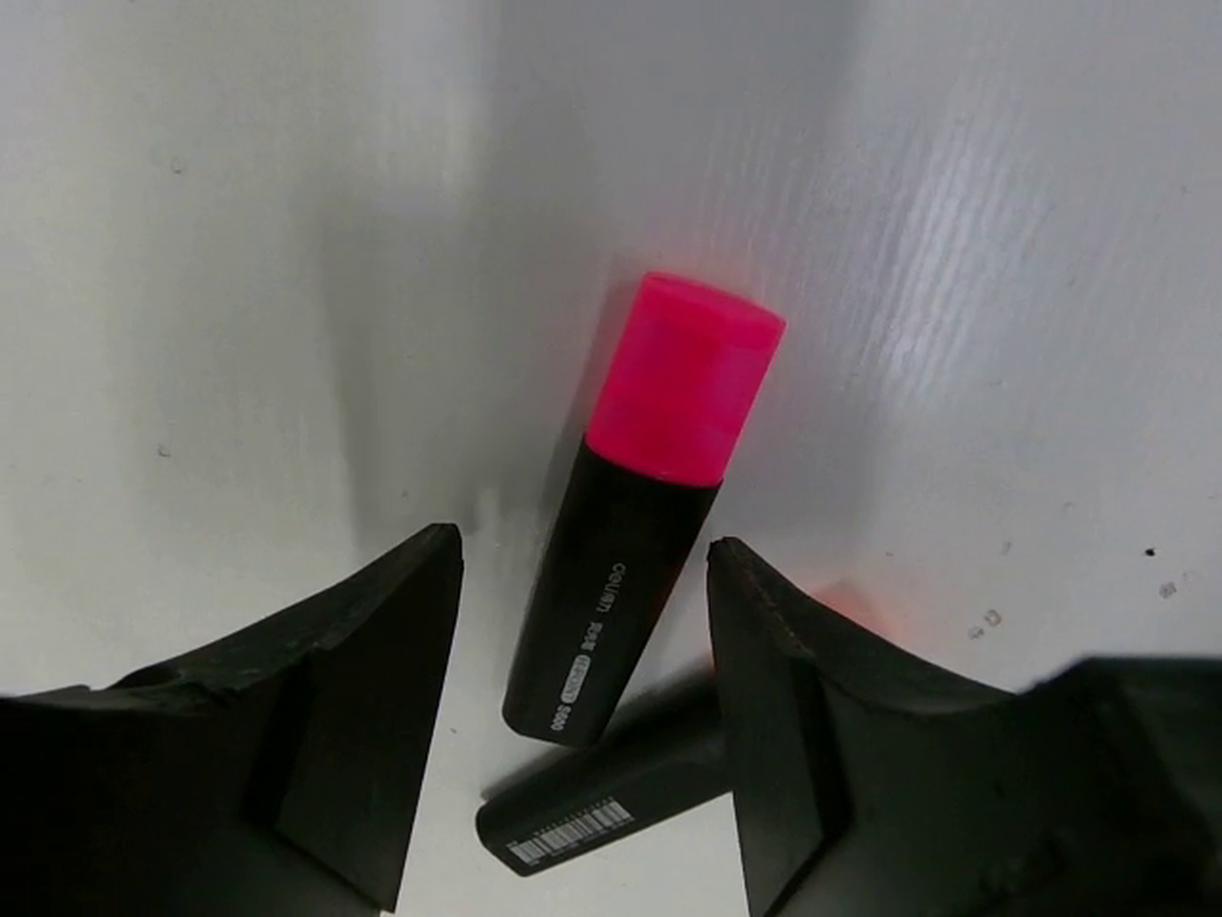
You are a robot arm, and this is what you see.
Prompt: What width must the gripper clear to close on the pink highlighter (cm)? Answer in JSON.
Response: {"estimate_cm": 2.6}

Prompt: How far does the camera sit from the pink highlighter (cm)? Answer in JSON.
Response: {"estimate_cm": 12.6}

